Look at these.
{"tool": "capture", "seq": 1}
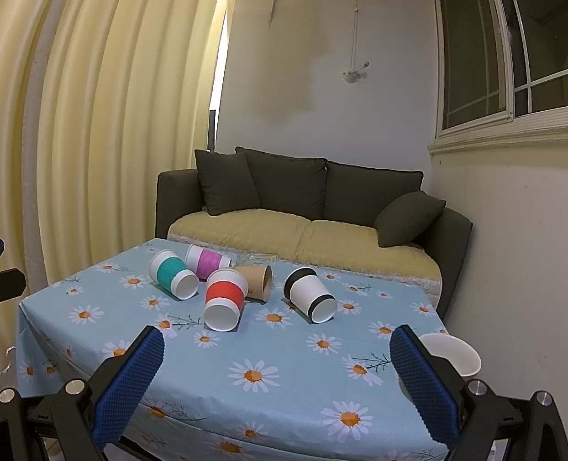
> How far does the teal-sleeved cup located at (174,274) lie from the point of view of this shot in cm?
47.8 cm.
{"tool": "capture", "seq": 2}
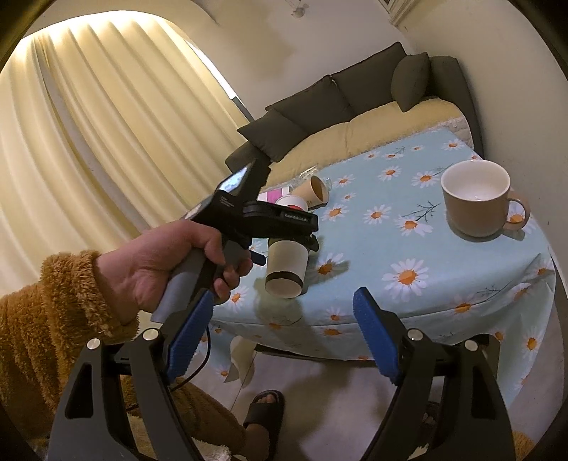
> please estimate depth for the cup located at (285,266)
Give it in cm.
29.3 cm.
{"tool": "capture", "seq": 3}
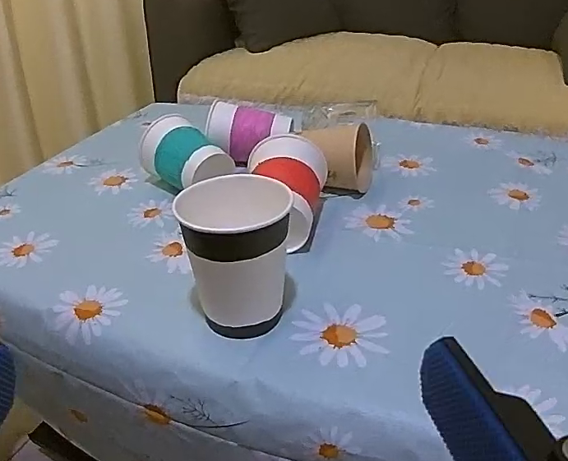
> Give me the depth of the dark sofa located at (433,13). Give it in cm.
132.3 cm.
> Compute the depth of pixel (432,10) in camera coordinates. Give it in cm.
131.9 cm.
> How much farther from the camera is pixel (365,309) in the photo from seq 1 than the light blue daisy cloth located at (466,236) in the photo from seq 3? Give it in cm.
10.6 cm.
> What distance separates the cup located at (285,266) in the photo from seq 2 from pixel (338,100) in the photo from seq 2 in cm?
132.5 cm.
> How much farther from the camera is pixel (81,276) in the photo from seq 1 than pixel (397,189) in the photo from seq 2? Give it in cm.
12.1 cm.
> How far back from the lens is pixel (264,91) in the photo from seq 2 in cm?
145.3 cm.
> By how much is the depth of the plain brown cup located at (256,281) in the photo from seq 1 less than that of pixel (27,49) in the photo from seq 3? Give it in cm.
52.0 cm.
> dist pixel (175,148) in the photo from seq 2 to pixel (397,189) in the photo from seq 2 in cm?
121.7 cm.
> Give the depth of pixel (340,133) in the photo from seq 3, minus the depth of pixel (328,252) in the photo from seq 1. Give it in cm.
-55.7 cm.
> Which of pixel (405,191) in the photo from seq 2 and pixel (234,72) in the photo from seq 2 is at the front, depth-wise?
Pixel (405,191) in the photo from seq 2.
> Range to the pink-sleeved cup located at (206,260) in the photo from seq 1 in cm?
56.0 cm.
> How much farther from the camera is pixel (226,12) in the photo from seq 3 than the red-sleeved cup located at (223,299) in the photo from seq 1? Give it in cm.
84.2 cm.
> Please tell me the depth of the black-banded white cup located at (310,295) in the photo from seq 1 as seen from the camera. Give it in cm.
47.3 cm.
